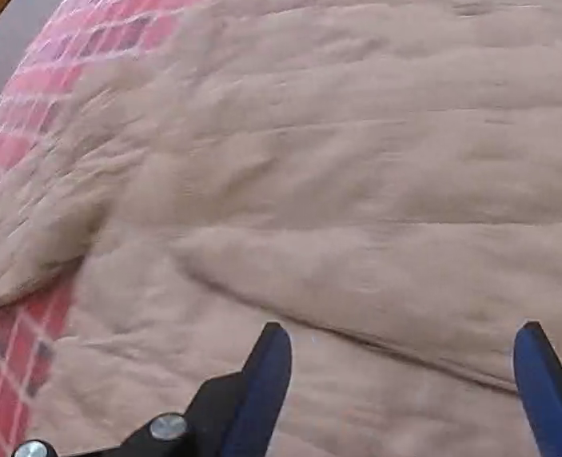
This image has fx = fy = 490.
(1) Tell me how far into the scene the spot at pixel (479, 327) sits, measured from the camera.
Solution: The spot at pixel (479, 327) sits about 0.159 m away.
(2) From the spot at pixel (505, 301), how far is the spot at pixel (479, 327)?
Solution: About 0.013 m apart.
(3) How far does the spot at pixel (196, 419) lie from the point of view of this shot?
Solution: Its depth is about 0.088 m.
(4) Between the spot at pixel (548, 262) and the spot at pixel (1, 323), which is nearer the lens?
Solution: The spot at pixel (548, 262) is closest.
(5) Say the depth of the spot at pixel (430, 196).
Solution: Depth: 0.192 m.
